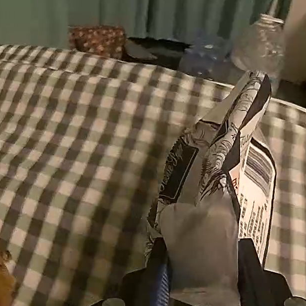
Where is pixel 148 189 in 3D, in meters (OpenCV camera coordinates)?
(-0.003, 0.023, 0.191)

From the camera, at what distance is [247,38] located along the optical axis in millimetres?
1225

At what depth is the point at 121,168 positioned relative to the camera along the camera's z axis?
0.662 ft

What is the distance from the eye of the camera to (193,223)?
103 mm

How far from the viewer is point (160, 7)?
1.748m

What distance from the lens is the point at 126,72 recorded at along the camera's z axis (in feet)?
0.879

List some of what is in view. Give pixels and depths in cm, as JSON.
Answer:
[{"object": "small printed box", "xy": [218, 177], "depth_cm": 10.6}]

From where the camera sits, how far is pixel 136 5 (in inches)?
68.37

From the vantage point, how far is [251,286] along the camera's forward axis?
0.258ft

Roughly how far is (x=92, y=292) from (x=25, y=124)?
143mm

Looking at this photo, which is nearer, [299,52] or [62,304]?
[62,304]

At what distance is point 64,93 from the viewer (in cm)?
25.1

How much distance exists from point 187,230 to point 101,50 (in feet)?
4.786

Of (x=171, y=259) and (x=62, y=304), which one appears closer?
(x=171, y=259)

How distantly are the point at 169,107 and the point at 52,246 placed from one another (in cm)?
13.6

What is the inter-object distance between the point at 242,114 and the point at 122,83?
15.6 cm

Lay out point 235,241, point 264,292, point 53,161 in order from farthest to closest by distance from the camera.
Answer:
point 53,161, point 235,241, point 264,292

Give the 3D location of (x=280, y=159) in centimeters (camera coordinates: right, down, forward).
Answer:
(9.2, 0.4, 20.9)
